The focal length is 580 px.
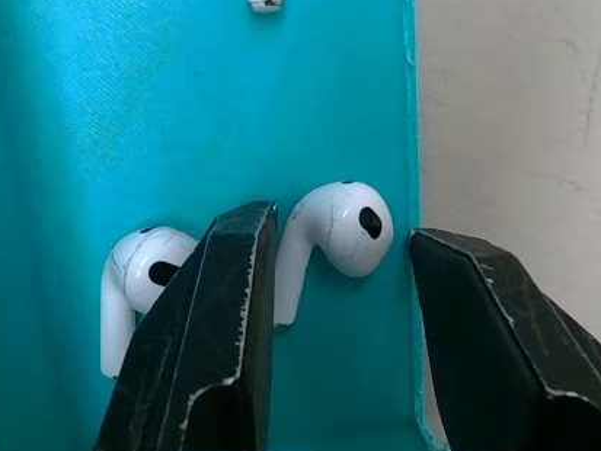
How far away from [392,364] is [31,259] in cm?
6.7

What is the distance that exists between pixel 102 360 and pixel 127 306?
0.47 inches

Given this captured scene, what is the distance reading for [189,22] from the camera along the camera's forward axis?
98 mm

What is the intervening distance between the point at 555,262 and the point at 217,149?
0.075 metres

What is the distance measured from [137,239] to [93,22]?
0.037 metres

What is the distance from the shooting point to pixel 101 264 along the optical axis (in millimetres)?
105

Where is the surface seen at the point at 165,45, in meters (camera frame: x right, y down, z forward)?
(-0.023, -0.031, 0.098)

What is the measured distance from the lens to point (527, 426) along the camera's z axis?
2.47 inches

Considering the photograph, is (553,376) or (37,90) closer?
(553,376)

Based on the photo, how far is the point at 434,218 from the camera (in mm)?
114

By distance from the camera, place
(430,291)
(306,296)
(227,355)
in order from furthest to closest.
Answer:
1. (306,296)
2. (430,291)
3. (227,355)

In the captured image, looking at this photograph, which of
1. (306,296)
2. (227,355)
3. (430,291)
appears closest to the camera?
(227,355)

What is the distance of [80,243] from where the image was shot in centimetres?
10.3

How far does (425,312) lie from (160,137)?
0.054 meters

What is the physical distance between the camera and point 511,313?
69mm

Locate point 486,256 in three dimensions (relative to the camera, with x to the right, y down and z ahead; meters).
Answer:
(0.025, 0.004, 0.077)

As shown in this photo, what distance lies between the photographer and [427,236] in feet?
0.297

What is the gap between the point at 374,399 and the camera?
0.359 feet

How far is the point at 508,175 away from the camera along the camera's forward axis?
4.51 inches

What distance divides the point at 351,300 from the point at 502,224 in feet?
0.117

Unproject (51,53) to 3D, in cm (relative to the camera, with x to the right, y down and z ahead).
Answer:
(-4.1, -2.8, 9.3)

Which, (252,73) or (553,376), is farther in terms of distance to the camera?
(252,73)
